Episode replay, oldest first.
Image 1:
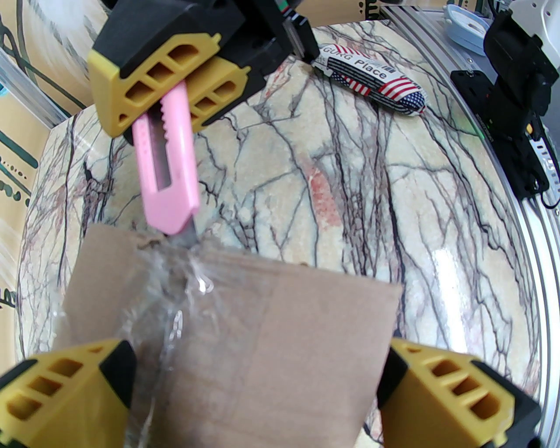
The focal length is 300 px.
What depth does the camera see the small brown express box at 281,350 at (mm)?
79 millimetres.

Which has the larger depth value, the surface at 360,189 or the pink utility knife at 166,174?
The surface at 360,189.

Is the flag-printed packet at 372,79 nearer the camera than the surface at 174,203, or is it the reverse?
The surface at 174,203.

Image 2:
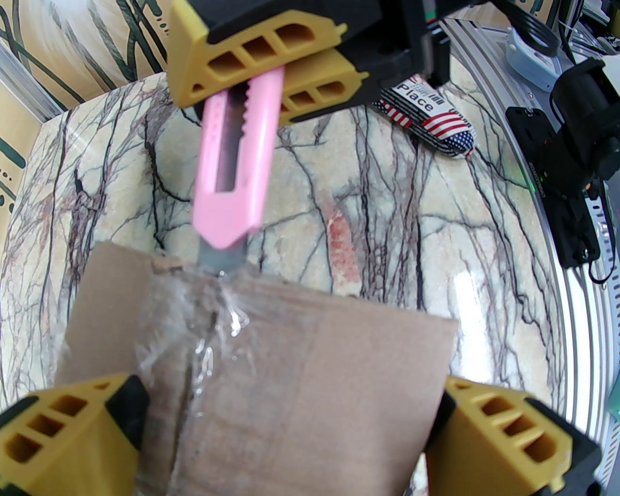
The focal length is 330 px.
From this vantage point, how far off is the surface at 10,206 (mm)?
399 millimetres.

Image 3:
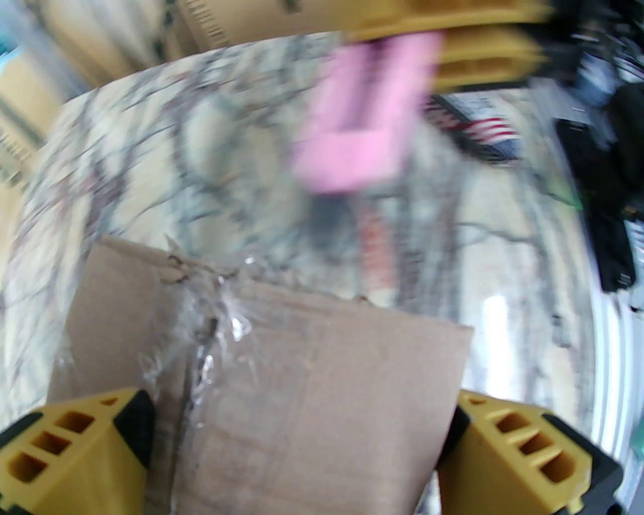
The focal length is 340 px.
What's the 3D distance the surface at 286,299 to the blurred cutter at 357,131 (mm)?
48 millimetres.

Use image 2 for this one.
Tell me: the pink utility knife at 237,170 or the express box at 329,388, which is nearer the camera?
The express box.

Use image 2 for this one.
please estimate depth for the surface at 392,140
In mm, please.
299 millimetres.

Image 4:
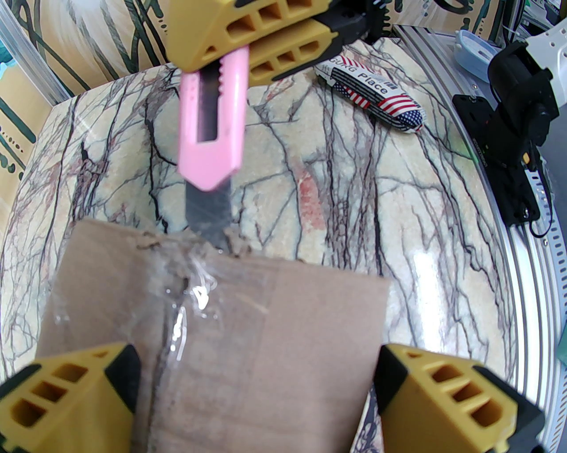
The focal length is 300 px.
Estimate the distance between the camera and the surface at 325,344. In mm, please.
83 millimetres.

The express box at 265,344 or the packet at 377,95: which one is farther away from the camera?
The packet.

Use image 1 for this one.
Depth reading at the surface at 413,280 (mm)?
222 millimetres.

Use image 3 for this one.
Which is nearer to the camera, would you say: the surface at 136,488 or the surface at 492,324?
The surface at 136,488.

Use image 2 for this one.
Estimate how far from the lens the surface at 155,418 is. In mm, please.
82 millimetres.

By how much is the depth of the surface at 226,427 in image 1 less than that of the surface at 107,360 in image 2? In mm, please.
23 millimetres.

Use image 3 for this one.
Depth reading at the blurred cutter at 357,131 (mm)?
81 millimetres.

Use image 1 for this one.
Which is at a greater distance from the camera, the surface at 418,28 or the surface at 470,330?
The surface at 418,28.

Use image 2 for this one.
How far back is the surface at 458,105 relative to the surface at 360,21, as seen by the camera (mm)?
228 millimetres.

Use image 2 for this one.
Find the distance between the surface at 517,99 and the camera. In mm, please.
294 millimetres.

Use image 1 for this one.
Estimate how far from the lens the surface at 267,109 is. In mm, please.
339 millimetres.

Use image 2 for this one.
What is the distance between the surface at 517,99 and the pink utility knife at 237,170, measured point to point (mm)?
404 millimetres.

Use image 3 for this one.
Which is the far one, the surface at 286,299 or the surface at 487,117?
The surface at 487,117.

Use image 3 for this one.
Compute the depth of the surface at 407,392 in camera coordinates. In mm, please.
74 millimetres.

